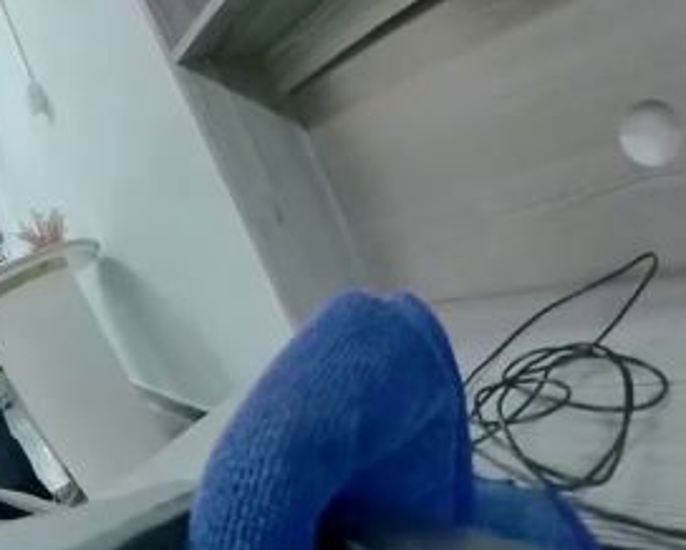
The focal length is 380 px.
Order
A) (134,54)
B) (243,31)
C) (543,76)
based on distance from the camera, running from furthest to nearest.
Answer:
(134,54) → (243,31) → (543,76)

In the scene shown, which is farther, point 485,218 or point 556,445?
point 485,218

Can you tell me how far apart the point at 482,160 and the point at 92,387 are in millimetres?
989

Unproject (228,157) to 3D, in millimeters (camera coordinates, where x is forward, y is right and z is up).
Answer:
(339, -105, 112)

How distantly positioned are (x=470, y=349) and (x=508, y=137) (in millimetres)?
184

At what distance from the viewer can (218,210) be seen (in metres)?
0.714

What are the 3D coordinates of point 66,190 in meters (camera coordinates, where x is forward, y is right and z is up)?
(1.188, -1.034, 0.343)

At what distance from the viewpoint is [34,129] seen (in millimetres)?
1178

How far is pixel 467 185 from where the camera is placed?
0.364m

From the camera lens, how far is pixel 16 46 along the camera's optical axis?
99.9 centimetres

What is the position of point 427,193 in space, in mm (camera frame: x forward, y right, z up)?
(388, 86, 82)

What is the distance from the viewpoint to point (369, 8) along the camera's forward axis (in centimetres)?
31.7

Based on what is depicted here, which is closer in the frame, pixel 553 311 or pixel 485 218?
pixel 553 311

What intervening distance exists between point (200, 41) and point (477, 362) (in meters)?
0.356

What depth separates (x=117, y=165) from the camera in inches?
34.63

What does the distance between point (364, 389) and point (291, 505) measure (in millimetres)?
33

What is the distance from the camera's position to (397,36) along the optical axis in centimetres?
33.3

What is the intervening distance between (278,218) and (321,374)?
0.301 meters

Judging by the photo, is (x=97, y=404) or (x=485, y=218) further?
(x=97, y=404)

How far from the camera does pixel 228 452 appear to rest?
77mm

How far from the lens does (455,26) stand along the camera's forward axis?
0.303m

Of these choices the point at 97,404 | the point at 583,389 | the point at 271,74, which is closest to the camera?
the point at 583,389

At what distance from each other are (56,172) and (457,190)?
4.864 feet
